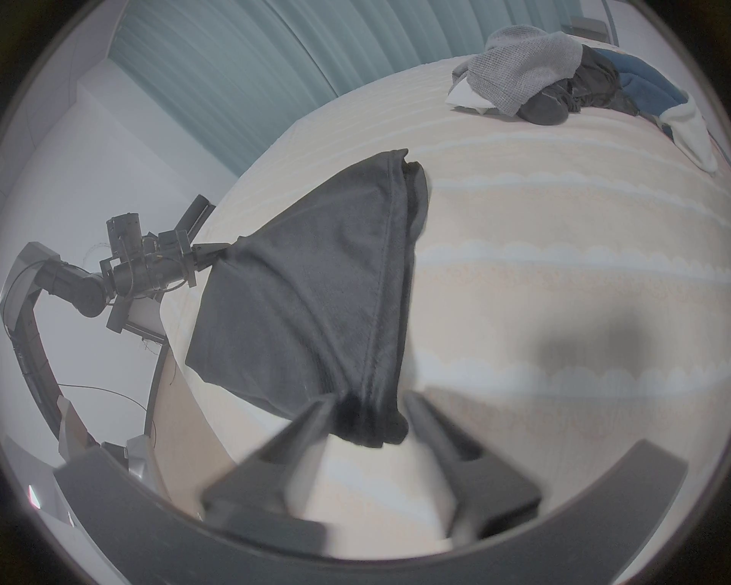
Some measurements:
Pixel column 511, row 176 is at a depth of 5 in.
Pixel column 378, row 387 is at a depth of 5 in.
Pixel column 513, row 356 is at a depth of 3 in.
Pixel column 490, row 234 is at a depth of 5 in.
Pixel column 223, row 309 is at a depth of 10 in.
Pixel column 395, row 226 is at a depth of 7 in.
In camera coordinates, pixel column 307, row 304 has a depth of 7 in.
